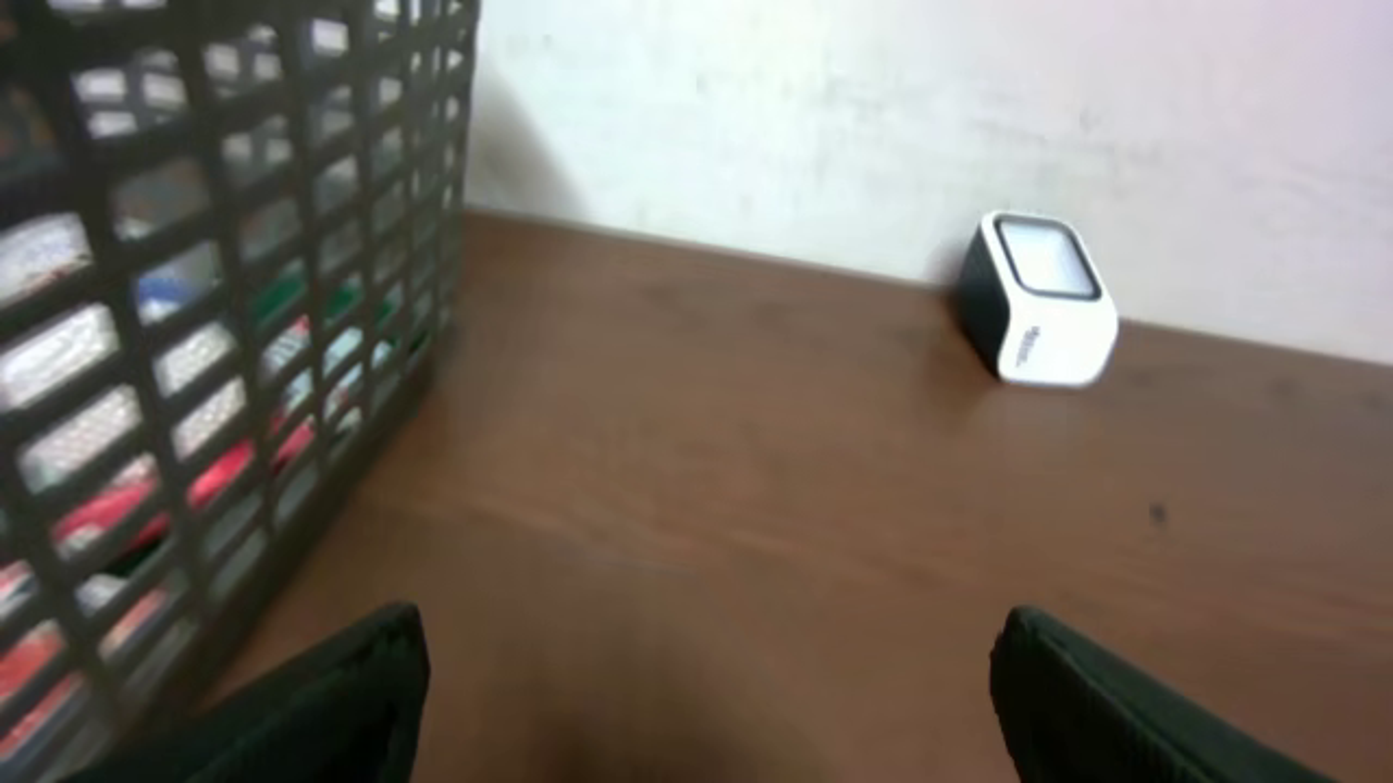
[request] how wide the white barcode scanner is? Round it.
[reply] 12 cm
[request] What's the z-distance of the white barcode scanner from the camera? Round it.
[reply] 49 cm
